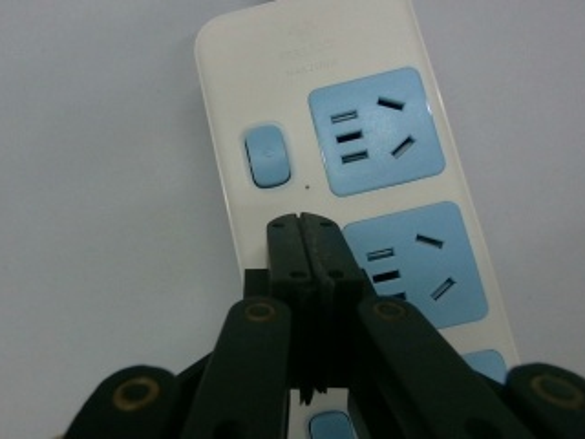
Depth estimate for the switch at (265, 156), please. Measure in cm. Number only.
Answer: 11.8
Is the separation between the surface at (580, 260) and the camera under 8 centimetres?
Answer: no
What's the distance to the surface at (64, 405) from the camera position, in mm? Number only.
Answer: 138
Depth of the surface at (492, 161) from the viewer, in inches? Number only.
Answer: 5.9
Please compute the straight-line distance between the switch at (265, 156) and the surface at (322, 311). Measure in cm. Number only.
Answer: 5.7
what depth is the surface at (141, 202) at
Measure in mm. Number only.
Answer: 147
